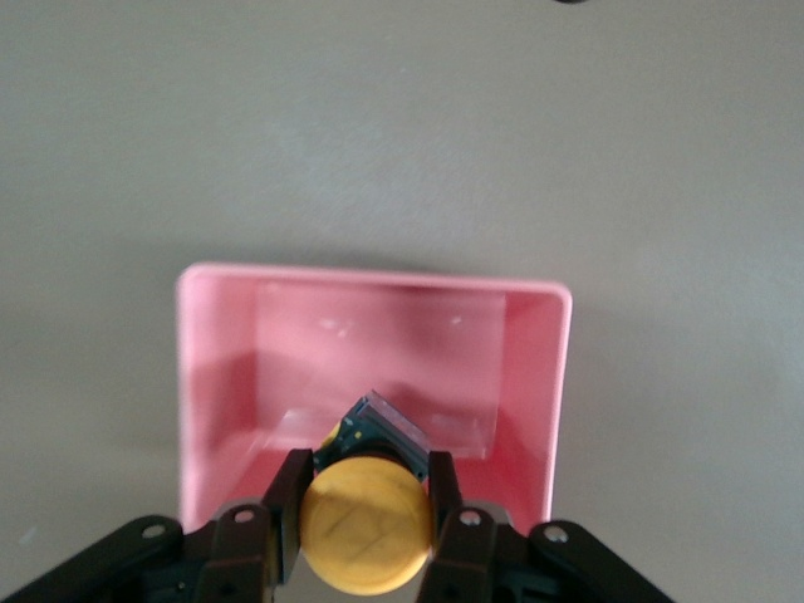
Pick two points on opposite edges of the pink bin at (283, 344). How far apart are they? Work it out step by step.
True span ≈ 14.2 cm
Edge pixels: (179, 396), (559, 398)
Span in the image = √((559 − 179)² + (398 − 396)²) = 380 px
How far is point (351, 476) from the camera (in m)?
0.135
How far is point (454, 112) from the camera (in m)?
0.235
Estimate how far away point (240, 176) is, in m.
0.237
